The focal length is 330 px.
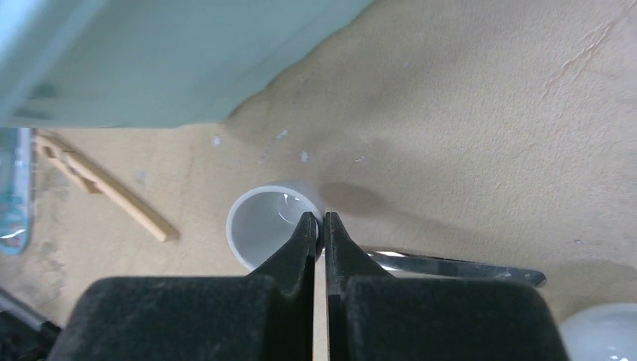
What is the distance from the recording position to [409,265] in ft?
0.617

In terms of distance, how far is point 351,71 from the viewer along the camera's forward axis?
0.193m

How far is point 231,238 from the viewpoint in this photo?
0.479 ft

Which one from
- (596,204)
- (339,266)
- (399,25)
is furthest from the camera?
(399,25)

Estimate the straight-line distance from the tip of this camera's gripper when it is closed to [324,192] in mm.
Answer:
58

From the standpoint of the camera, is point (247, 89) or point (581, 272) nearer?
point (581, 272)

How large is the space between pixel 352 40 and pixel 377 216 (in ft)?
0.342

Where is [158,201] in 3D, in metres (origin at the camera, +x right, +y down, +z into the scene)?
(-0.134, 0.013, 0.262)

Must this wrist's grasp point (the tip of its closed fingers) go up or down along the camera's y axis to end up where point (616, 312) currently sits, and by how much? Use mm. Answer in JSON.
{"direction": "down", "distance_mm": 38}

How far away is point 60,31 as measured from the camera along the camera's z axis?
0.253ft

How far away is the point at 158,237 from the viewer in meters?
0.248

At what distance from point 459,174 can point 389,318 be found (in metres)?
0.159

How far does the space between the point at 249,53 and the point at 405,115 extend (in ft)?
0.294

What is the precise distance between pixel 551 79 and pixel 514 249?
86 mm

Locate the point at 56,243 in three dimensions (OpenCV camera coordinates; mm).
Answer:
(-266, 57, 319)

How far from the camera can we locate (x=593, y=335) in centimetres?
14.4

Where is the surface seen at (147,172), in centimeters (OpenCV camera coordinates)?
(-14.4, -1.1, 26.4)

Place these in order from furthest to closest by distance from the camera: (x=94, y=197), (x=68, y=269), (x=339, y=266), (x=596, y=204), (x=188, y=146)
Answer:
(x=68, y=269) > (x=94, y=197) > (x=188, y=146) > (x=596, y=204) > (x=339, y=266)

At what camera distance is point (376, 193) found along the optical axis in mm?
193

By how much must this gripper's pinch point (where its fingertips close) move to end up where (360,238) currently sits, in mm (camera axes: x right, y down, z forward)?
(24, 17, 50)

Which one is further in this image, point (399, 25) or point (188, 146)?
point (188, 146)

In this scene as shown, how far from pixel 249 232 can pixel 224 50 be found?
8.1 cm

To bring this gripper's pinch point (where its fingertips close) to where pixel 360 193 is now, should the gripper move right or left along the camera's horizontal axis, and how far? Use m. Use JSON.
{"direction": "right", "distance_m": 0.023}

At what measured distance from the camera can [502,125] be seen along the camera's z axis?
166 millimetres

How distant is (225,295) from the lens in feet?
0.110

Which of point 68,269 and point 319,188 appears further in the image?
point 68,269
